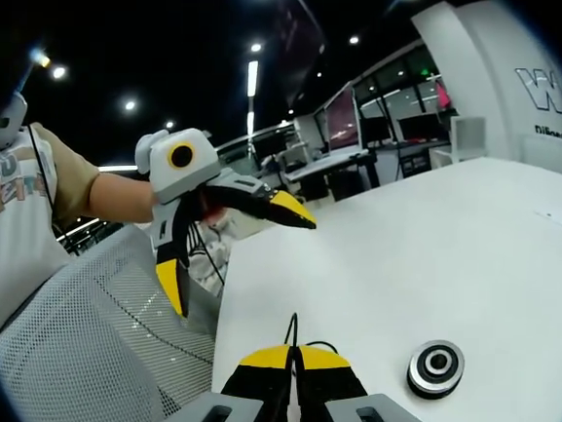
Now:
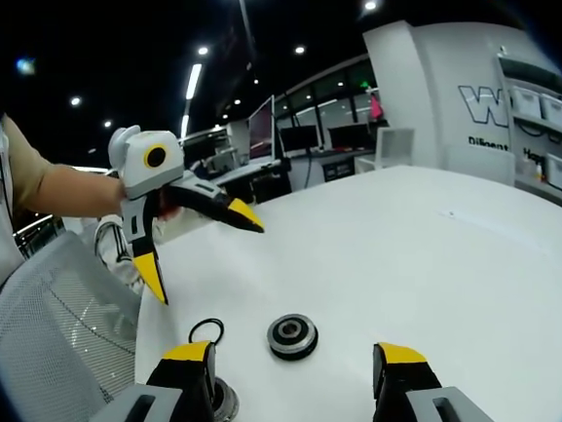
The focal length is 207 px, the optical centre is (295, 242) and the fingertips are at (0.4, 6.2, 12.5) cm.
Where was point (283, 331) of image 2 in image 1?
[431, 363]
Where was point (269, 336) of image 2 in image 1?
[409, 364]
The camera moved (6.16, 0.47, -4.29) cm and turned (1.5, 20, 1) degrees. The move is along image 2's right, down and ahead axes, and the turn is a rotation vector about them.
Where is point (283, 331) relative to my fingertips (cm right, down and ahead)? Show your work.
In image 1: (431, 363)
Lens distortion: too large to triangulate
Estimated depth ≈ 16.6 cm
Right of the camera ≈ -1.0 cm
Down from the camera ≈ 7.6 cm
From the fingertips = (right, down, depth) - fingertips = (-1.0, 7.6, 16.6) - (0.4, 6.2, 12.5) = (-1.4, 1.4, 4.1) cm
Between the fingers? no
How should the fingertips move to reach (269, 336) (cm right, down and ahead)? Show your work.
In image 1: (409, 364)
Lens distortion: too large to triangulate
Estimated depth ≈ 16.4 cm
Right of the camera ≈ -2.2 cm
Down from the camera ≈ 8.1 cm
From the fingertips = (right, down, depth) - fingertips = (-2.2, 8.1, 16.4) - (0.4, 6.2, 12.5) = (-2.6, 1.9, 3.9) cm
Between the fingers? no
